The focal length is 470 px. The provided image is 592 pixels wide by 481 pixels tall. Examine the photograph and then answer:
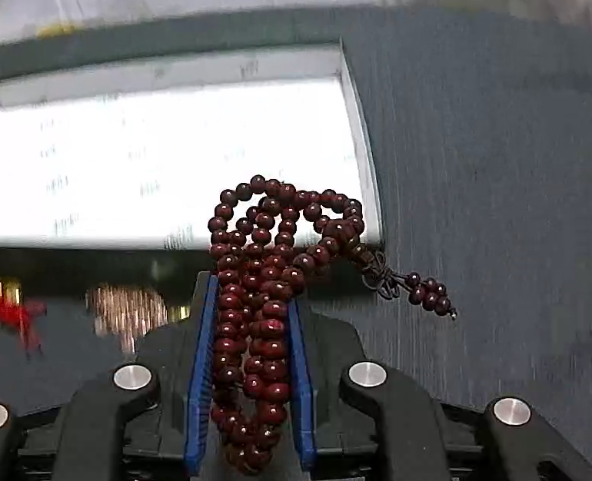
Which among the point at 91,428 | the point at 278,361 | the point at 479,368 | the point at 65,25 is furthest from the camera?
the point at 65,25

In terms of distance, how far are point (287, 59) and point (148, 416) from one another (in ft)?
1.097

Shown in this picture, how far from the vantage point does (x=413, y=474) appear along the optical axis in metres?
0.059

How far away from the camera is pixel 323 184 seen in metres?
0.281

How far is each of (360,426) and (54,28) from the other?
0.717 meters

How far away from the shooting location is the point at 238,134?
32.3cm

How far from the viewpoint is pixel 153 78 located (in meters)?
0.365

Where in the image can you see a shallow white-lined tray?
(356,147)

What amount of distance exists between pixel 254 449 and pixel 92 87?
368mm

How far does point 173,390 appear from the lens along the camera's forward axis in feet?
0.254

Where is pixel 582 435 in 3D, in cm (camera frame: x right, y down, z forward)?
(12.4, 8.8, 16.4)

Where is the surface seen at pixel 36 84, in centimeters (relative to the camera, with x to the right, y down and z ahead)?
(-23.4, -13.6, 36.2)

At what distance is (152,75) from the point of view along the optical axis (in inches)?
14.30

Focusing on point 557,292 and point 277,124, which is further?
point 277,124

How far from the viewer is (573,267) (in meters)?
0.225

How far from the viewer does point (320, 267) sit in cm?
13.0

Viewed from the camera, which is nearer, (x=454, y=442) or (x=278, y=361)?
(x=454, y=442)

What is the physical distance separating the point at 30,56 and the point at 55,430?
0.619m
